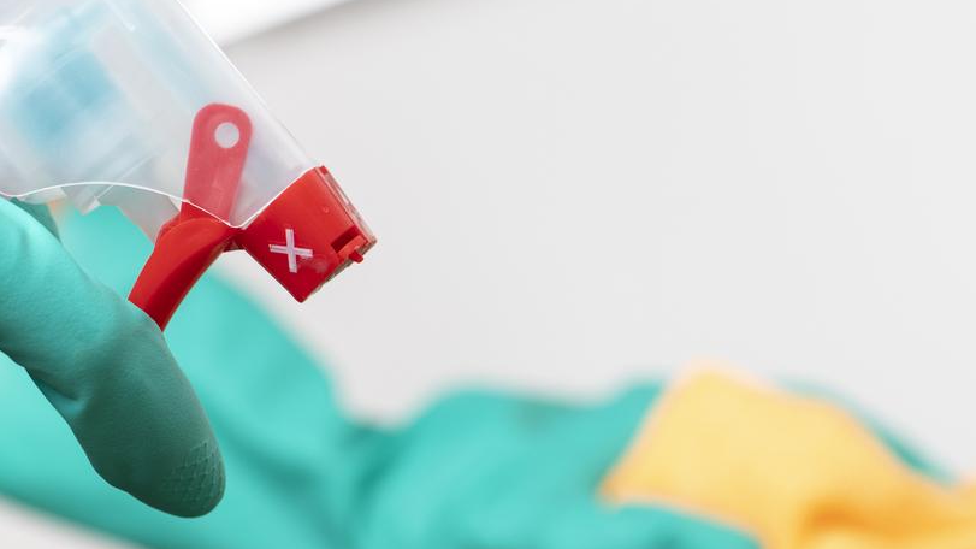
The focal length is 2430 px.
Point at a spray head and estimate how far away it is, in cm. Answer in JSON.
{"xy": [106, 106], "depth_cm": 42.3}
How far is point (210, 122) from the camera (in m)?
0.417
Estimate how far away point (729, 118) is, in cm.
110.6
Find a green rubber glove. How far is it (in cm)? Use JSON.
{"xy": [365, 476], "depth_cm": 96.9}
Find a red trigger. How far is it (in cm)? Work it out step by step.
Location: (196, 211)
Edge pixels: (158, 326), (236, 108)
Span in the image = sqrt((236 - 158)^2 + (326 - 108)^2) = 232 px
True span ≈ 4.0 cm
Distance from the camera = focal length * true span / span in the image = 2430 * 4.0 / 232 = 41.9 cm
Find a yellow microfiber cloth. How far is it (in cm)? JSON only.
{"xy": [805, 514], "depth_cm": 80.0}
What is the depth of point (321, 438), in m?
0.973
